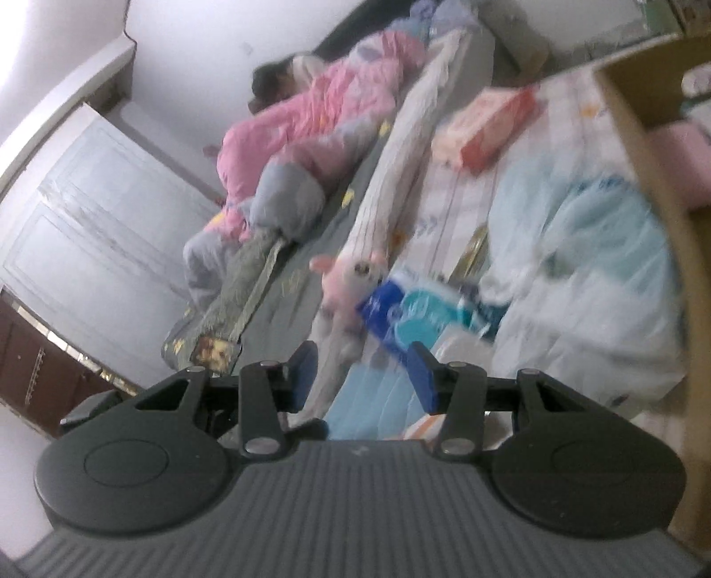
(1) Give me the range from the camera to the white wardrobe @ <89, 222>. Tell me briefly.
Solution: About 2.25 meters from the camera.
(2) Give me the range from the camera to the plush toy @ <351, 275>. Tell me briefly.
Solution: About 0.46 meters from the camera.
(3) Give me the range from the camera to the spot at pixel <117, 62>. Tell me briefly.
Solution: About 2.32 meters from the camera.
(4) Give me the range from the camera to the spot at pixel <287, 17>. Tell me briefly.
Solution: About 1.88 meters from the camera.
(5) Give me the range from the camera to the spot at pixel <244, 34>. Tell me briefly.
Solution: About 2.09 meters from the camera.
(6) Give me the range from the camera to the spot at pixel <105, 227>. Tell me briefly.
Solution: About 2.36 meters from the camera.
